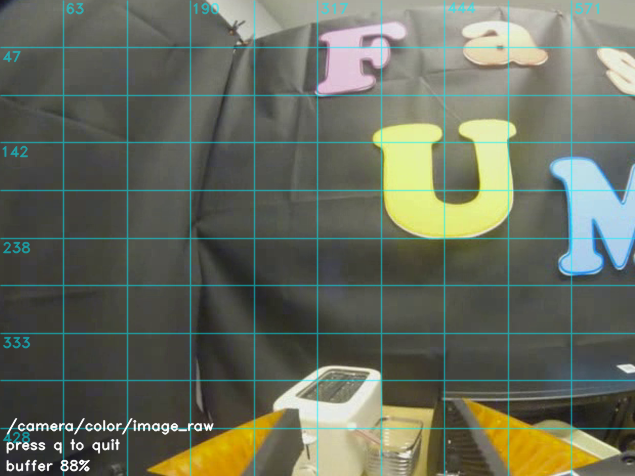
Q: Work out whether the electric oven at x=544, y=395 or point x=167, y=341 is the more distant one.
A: point x=167, y=341
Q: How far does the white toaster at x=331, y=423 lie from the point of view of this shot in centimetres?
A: approx. 37.8 centimetres
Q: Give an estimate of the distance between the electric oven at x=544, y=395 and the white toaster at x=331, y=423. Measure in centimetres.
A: approx. 29.3 centimetres
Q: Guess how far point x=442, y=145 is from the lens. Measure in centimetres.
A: approx. 74.6 centimetres
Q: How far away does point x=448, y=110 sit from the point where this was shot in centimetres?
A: approx. 76.1 centimetres
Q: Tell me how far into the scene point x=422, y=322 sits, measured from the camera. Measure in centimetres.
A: approx. 68.6 centimetres
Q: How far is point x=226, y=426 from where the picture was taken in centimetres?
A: approx. 84.7 centimetres
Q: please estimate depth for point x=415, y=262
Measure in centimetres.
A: approx. 71.4 centimetres
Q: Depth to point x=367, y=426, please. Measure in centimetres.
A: approx. 41.7 centimetres
